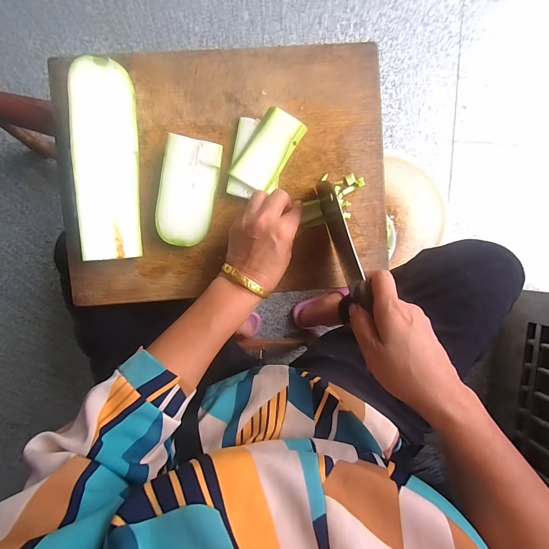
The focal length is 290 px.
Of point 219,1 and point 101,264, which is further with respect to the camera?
point 219,1

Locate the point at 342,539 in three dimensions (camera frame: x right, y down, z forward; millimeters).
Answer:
(38, 149, 166)

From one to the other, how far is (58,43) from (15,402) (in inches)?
35.92

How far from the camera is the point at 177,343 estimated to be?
27.4 centimetres

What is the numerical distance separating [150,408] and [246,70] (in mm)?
384

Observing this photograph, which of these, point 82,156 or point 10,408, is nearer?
point 82,156

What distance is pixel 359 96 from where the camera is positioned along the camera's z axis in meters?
0.363

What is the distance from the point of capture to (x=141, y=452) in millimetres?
256

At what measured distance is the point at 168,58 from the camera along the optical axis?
1.162 ft

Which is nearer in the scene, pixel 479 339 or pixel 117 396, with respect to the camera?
pixel 117 396

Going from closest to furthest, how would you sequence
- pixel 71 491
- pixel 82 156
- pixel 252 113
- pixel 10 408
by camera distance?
pixel 71 491 < pixel 82 156 < pixel 252 113 < pixel 10 408

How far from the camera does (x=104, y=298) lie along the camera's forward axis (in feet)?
1.188

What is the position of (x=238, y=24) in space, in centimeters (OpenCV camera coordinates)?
(-9.0, -63.5, 74.8)

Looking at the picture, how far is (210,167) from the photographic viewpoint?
0.339 meters

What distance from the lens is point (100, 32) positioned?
74.7cm

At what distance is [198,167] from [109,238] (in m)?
0.127

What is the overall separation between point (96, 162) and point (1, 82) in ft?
2.516

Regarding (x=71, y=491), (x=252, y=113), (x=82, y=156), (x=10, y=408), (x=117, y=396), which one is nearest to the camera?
(x=71, y=491)

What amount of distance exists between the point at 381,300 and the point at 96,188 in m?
0.311

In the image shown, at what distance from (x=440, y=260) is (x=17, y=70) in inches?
42.52

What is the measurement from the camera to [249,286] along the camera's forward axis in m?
0.293

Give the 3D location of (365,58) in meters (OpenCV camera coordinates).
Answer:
(0.111, -0.263, 0.359)

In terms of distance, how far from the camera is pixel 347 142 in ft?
1.195
